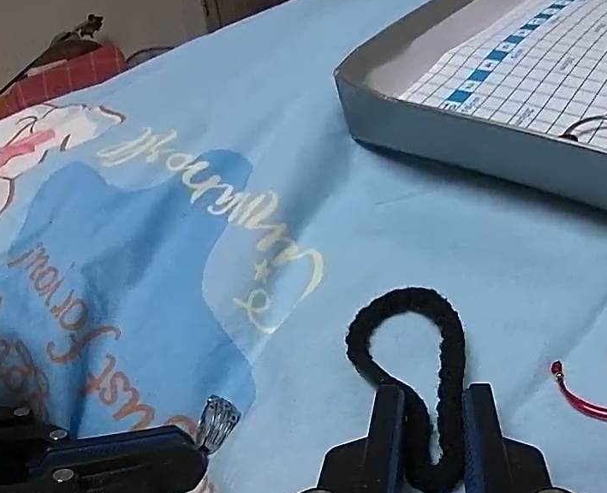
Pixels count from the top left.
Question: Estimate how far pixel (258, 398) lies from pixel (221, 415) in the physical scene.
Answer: 1.3 centimetres

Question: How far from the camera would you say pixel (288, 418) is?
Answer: 13.8 centimetres

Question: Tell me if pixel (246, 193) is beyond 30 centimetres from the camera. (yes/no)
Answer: no

